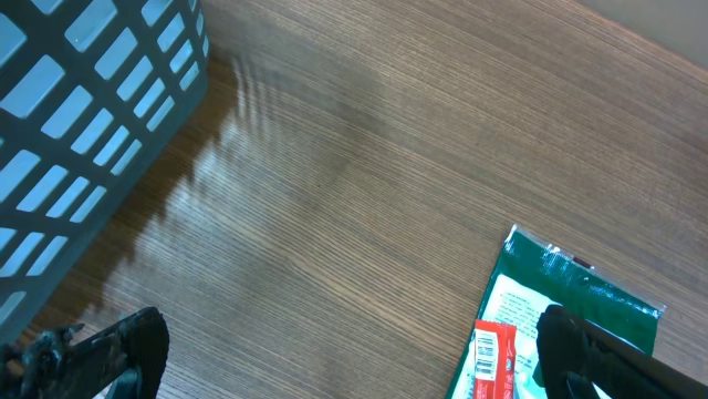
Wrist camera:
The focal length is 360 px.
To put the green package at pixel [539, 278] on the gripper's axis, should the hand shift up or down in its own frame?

To aim directly at the green package at pixel [539, 278], the end effector must shift, in its own frame, down.

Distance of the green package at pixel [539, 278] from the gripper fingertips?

The separation between the fingertips and the green package at pixel [539, 278] measures 25.1 cm.

